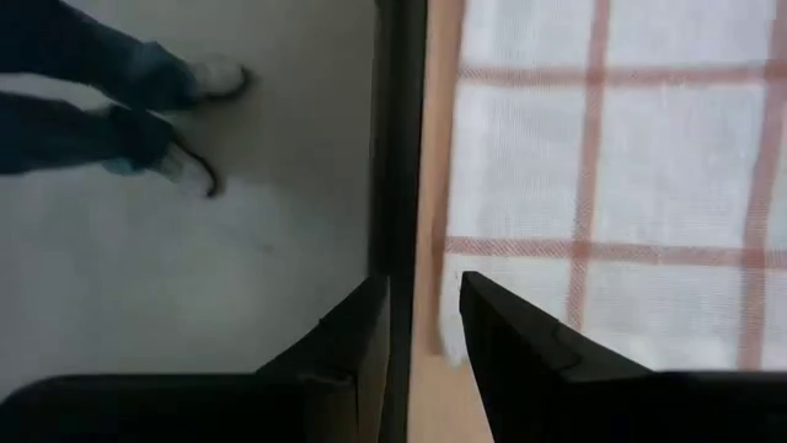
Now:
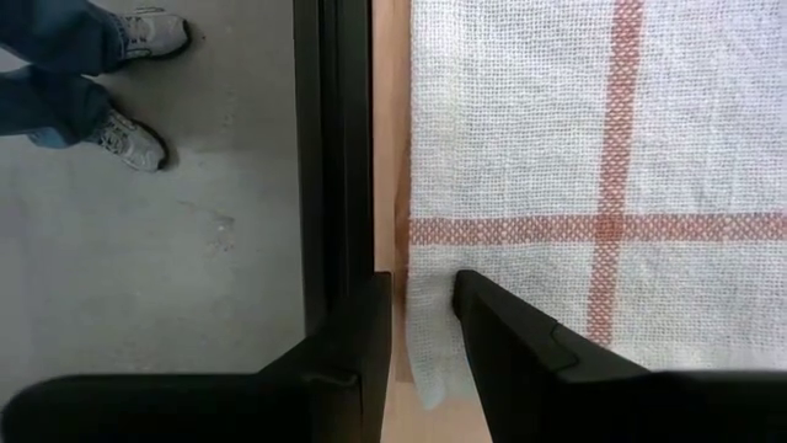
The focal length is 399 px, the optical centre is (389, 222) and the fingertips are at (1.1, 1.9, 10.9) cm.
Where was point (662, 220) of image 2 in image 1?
[616, 247]
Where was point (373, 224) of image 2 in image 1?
[415, 241]
